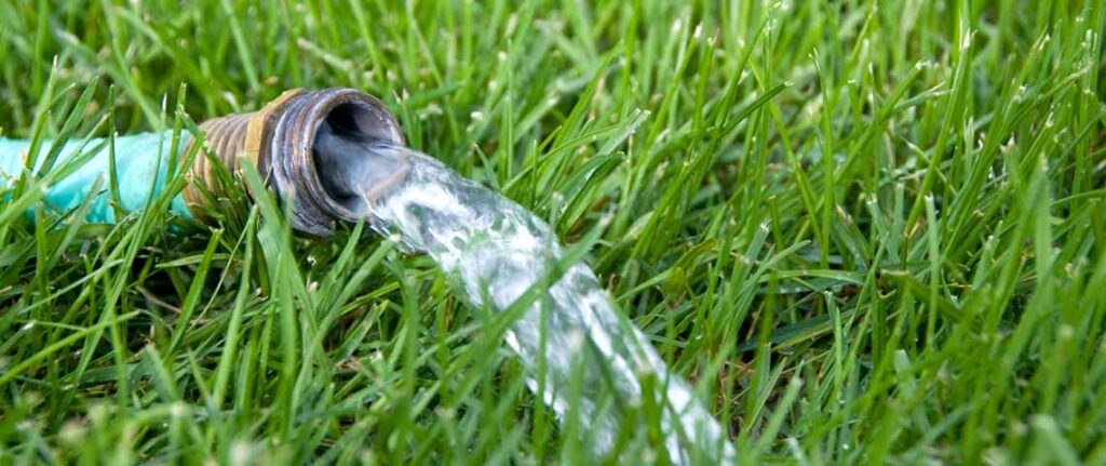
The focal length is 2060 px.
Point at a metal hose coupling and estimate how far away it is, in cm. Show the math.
Pixel: (290, 149)
Edge pixels: (186, 187), (394, 119)
Apparent span = sqrt((394 - 186)**2 + (187 - 119)**2) = 219 px
Actual span ~ 4.4 cm
Distance = focal length * actual span / apparent span = 2060 * 4.4 / 219 = 41.4 cm
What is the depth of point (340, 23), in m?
0.53
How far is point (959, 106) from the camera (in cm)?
43.9
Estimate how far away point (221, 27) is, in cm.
51.7
